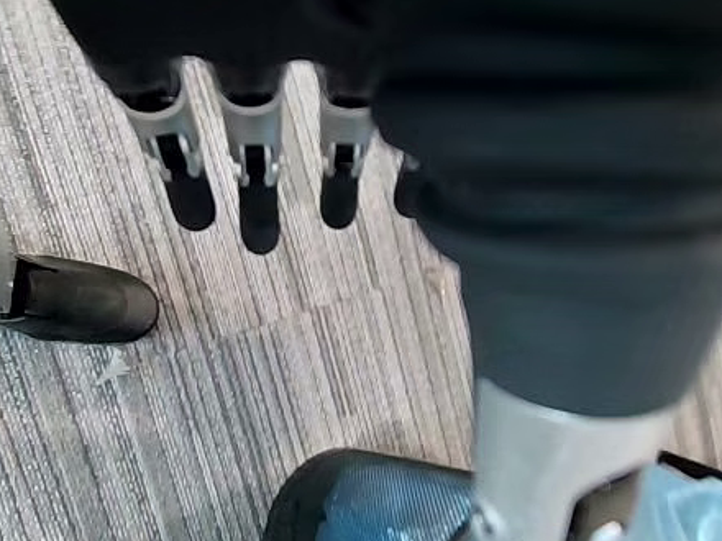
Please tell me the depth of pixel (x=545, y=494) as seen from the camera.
Its depth is about 65 millimeters.

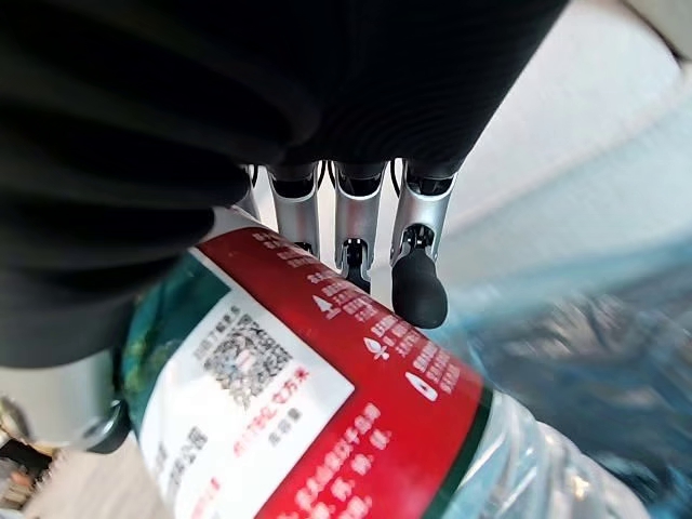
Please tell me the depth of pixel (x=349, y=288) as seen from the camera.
Its depth is about 90 millimeters.

